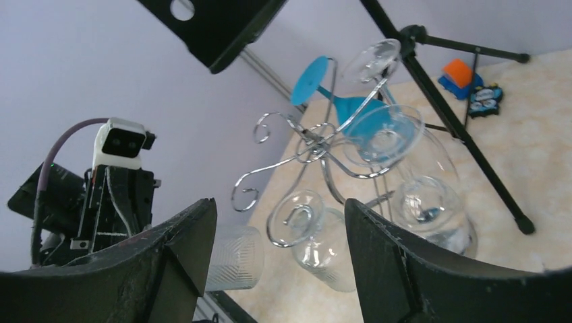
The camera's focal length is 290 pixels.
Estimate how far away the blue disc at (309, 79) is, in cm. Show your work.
Actual size ≈ 7.3 cm
Opposite edges: (295, 105), (324, 56)
Apparent size = sqrt((324 - 295)^2 + (105 - 56)^2) = 57 px
Distance from the camera = focal length * actual size / apparent size = 290 * 7.3 / 57 = 37.1 cm
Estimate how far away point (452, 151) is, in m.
0.568
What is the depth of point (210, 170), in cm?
92.1
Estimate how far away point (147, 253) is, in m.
0.079
